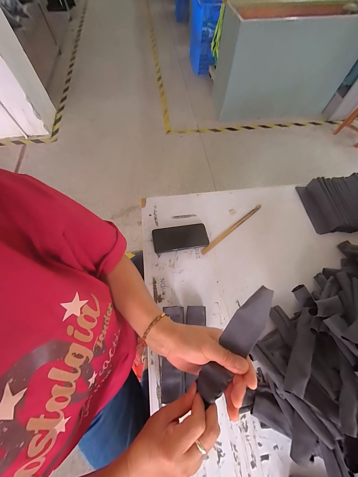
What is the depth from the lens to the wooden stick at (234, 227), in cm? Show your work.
Opposite edges: (201, 253), (260, 204)
True span parallel to the image plane ≈ 24.1 cm
Span in pixels = √((260 − 201)² + (253 − 204)²) = 77 px
Focal length ≈ 190 px
Depth = focal length × true span ÷ span in pixels = 190 × 24.1 ÷ 77 = 59.5 cm
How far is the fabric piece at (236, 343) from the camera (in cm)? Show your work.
Opposite edges: (272, 290), (202, 399)
True span parallel to the image plane ≈ 18.8 cm
Span in pixels = √((272 − 202)² + (399 − 290)²) = 130 px
Depth = focal length × true span ÷ span in pixels = 190 × 18.8 ÷ 130 = 27.5 cm
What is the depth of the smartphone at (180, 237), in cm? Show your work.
Opposite edges: (153, 242), (207, 234)
True span parallel to the image plane ≈ 16.8 cm
Span in pixels = √((207 − 153)² + (242 − 234)²) = 55 px
Depth = focal length × true span ÷ span in pixels = 190 × 16.8 ÷ 55 = 58.0 cm
